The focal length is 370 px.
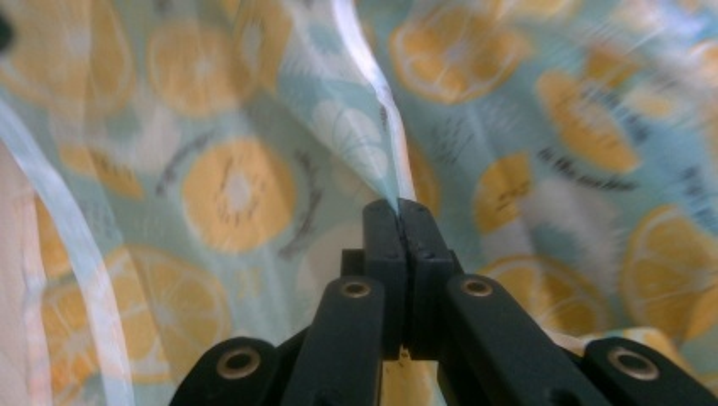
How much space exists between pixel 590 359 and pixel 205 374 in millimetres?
55

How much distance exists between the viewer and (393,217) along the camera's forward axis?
9.1 cm

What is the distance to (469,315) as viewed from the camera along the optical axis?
5.8 centimetres

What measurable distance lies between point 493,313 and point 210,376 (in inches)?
1.72

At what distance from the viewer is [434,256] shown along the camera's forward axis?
0.073 m

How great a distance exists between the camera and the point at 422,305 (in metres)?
0.073

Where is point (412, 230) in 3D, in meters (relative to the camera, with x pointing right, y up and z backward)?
(0.012, -0.006, -0.085)

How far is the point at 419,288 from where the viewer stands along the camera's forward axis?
0.238 feet

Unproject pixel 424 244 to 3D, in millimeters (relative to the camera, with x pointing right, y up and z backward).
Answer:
(14, -9, -78)

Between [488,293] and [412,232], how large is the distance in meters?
0.023

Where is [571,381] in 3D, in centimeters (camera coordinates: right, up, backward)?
(2.6, -2.2, -4.5)

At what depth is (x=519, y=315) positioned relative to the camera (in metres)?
0.059

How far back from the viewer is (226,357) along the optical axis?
0.177 ft

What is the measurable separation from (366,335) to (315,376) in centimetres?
1.0

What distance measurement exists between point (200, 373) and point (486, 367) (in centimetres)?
4.0

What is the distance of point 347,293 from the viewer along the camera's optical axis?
0.217 feet

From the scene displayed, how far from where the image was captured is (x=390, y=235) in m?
0.082
